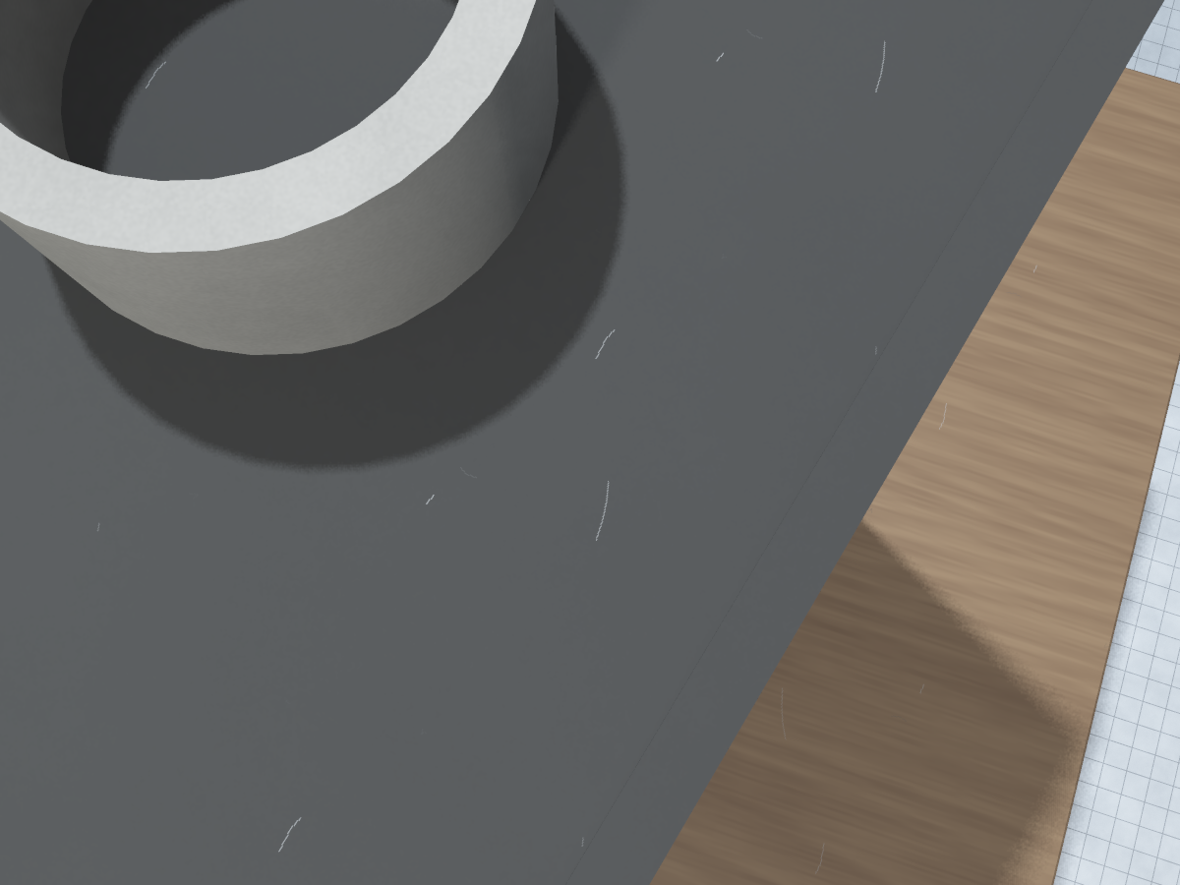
Question: Guess how far the spot at pixel (391,367) is from the lens. I need it in centimetres. Roughly is fine.
Answer: 20

Question: Between the spot at pixel (925,8) and the spot at pixel (195,96), what's the distance, in centimetres? Roughly is fine.
Answer: 13

Question: How far is the spot at pixel (154,707) from where the picture was taken, in centimetres? Roughly is fine.
Answer: 19

